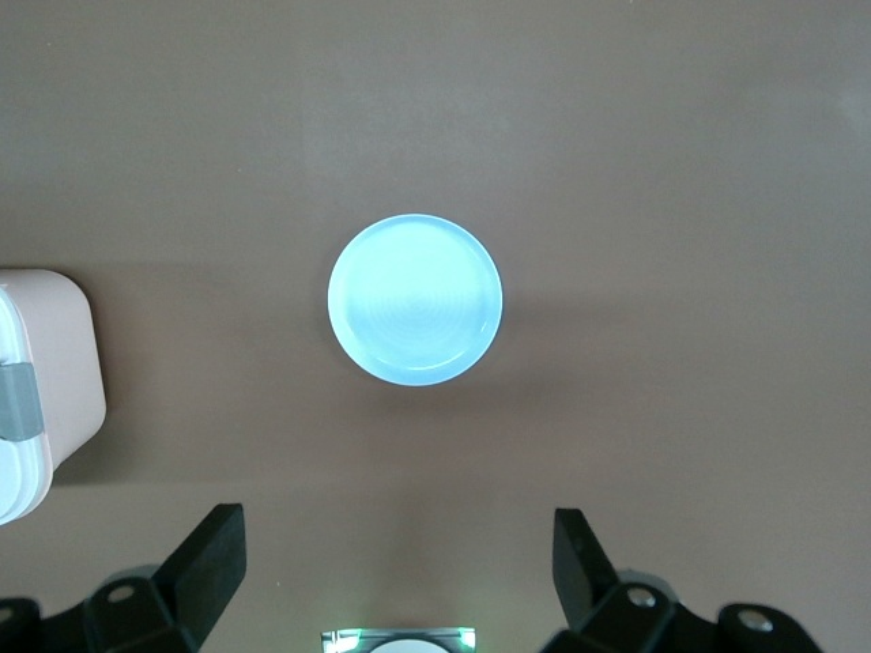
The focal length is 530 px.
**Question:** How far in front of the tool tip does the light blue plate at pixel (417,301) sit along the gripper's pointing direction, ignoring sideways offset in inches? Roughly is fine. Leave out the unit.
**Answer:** 16

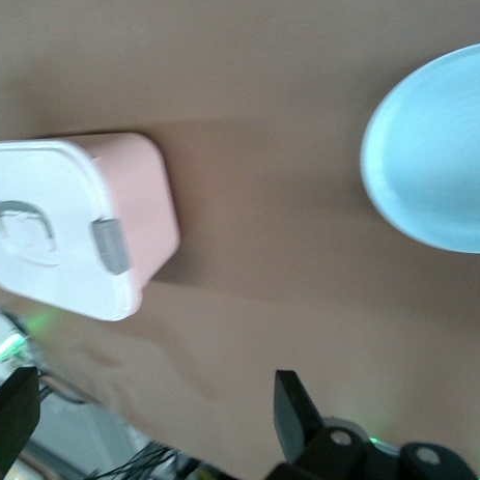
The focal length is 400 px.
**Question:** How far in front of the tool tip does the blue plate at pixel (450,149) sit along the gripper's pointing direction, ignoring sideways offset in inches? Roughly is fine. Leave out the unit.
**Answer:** 8

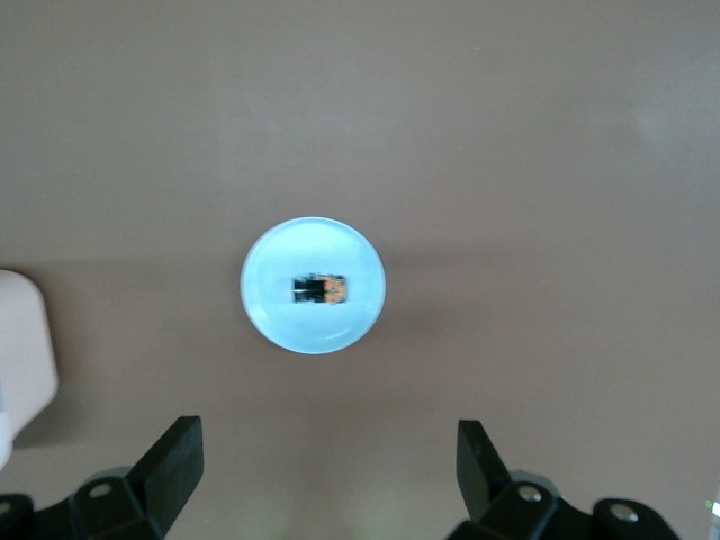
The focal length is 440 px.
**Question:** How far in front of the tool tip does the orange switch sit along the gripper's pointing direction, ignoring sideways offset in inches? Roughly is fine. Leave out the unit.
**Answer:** 16

